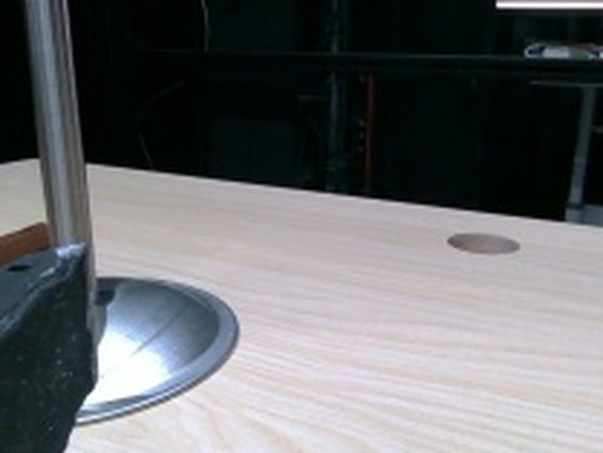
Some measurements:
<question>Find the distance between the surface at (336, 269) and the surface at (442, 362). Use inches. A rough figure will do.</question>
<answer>approx 5 inches</answer>
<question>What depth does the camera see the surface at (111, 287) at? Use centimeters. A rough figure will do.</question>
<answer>I'd say 35 centimeters.</answer>
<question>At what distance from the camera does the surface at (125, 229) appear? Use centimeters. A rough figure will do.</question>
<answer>I'd estimate 47 centimeters.</answer>
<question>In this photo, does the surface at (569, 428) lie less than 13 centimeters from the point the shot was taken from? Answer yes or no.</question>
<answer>no</answer>
